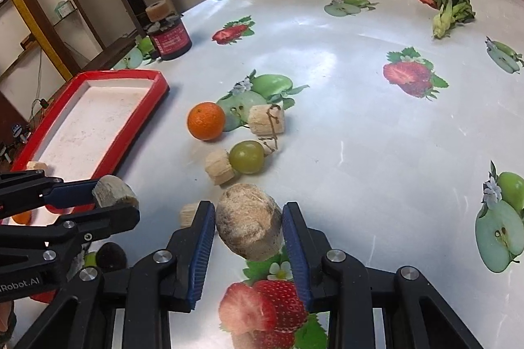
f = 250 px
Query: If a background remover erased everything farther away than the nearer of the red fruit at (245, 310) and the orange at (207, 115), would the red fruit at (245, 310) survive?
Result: yes
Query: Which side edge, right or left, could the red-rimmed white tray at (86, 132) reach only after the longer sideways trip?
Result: right
